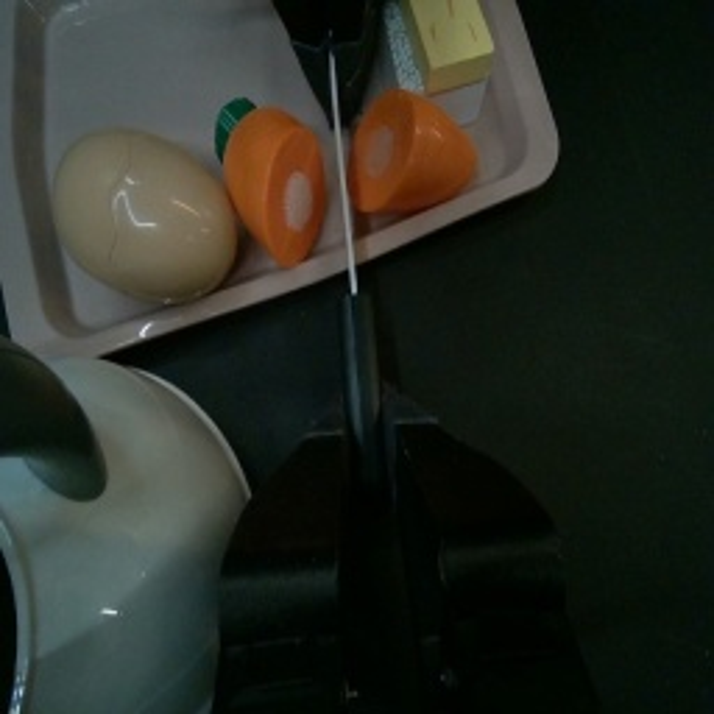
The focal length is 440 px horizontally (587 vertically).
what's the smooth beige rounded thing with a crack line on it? a toy egg
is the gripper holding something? yes, it's holding a knife.
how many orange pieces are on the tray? there are two orange pieces on the tray.
is the camera less than 20 cm away from the egg at (x=149, y=216)
Answer yes or no. Yes.
